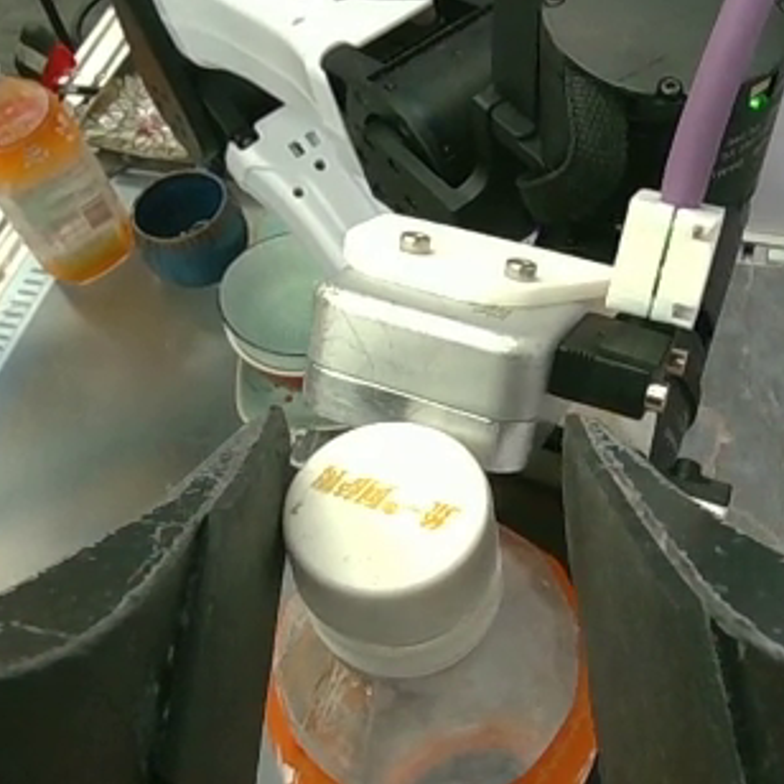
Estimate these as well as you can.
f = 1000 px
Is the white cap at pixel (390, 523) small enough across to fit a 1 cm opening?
nope
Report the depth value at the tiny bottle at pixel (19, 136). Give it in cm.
69.8 cm
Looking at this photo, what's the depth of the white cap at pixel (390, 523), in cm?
13.4 cm
